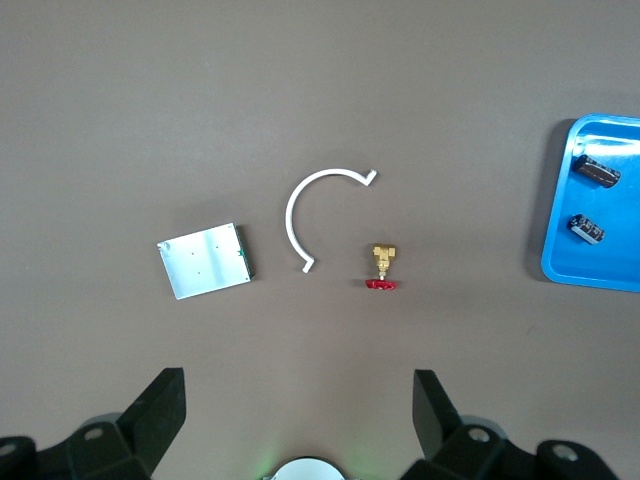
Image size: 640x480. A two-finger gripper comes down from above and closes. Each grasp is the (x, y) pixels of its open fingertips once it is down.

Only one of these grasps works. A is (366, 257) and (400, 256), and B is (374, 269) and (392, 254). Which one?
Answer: A

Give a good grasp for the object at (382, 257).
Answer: [[361, 284], [400, 251]]

